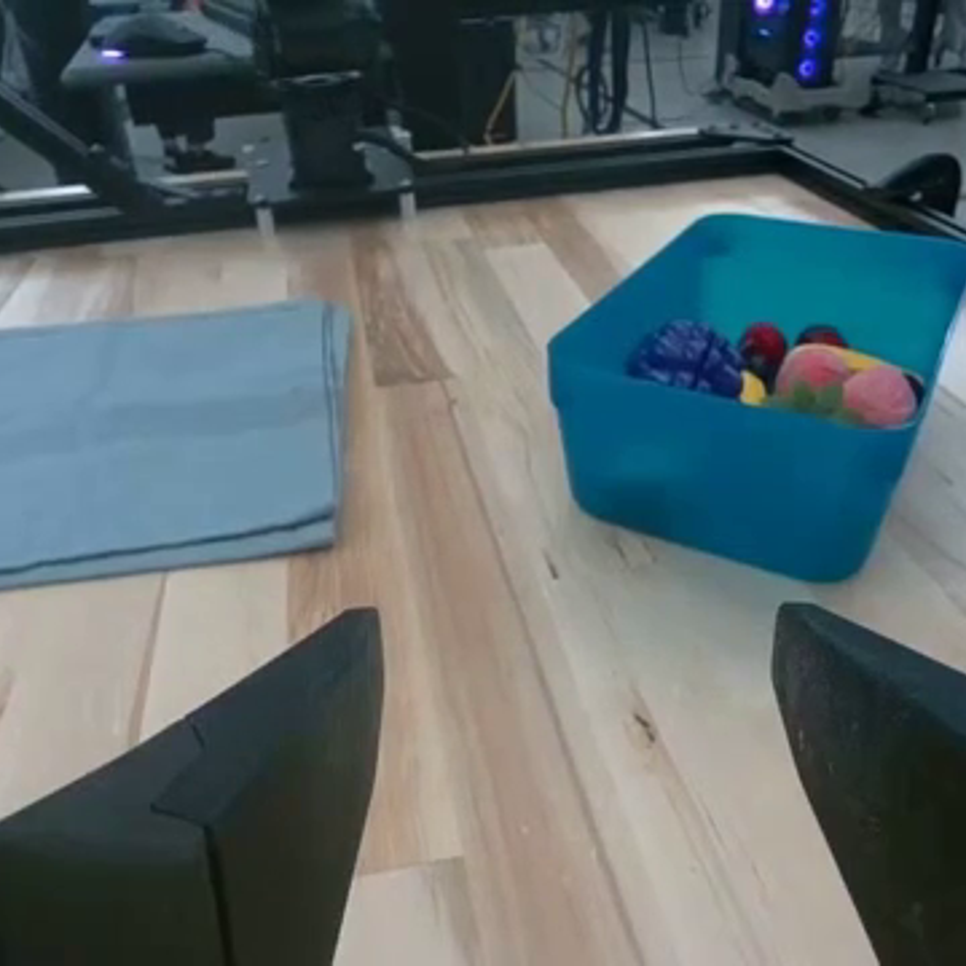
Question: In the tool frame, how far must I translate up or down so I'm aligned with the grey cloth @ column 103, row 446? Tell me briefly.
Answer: Shift 65 millimetres down.

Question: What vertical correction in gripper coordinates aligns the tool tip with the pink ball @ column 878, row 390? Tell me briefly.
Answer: Move the gripper 26 millimetres down.

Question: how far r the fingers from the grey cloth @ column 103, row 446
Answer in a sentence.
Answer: The grey cloth @ column 103, row 446 sits 339 millimetres from the gripper's fingertips.

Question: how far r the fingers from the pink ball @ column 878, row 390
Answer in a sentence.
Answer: The pink ball @ column 878, row 390 sits 265 millimetres from the gripper's fingertips.

